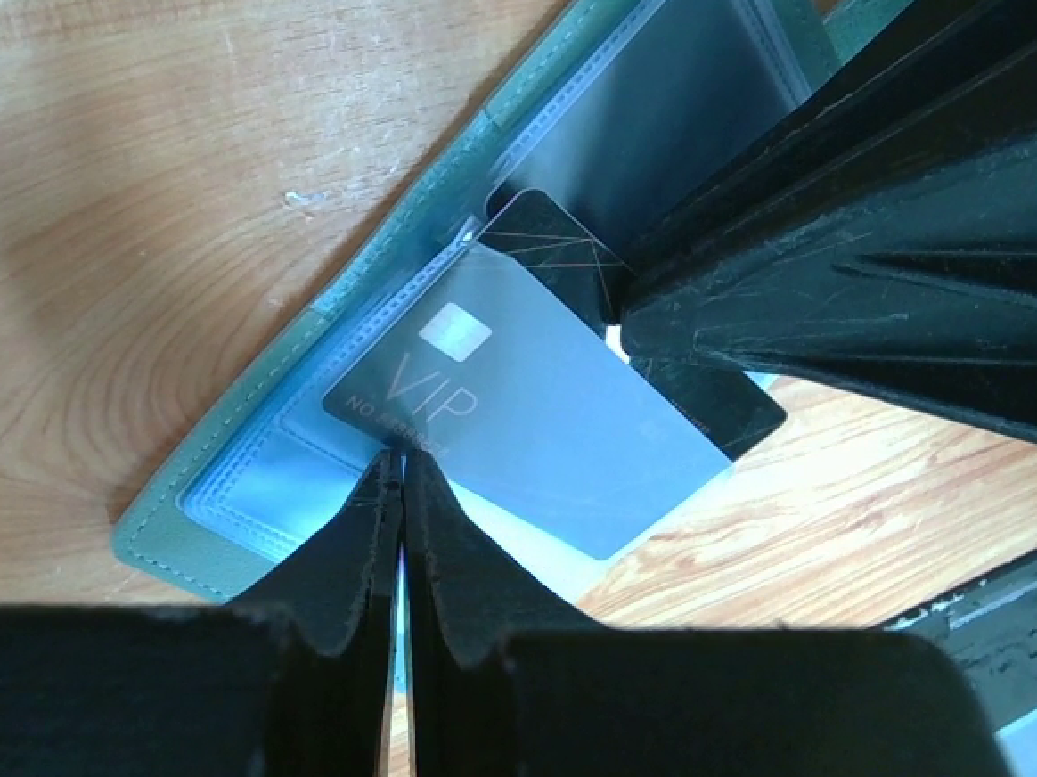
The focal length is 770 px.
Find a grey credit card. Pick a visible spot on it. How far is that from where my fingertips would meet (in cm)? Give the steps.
Where the fingertips would meet: pixel (400, 463), depth ≈ 14.9 cm
Grey credit card: pixel (490, 384), depth ≈ 14.1 cm
Ahead = object depth − fingertip depth = 14.1 − 14.9 = -0.8 cm
Right of the fingertips ≈ 1.7 cm
Down from the fingertips ≈ -1.5 cm
Distance = √(ahead² + right² + down²) = √((-0.8)² + 1.7² + (-1.5)²) = 2.4 cm
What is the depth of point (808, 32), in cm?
14.0
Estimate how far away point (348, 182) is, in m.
0.128
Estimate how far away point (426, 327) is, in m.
0.133
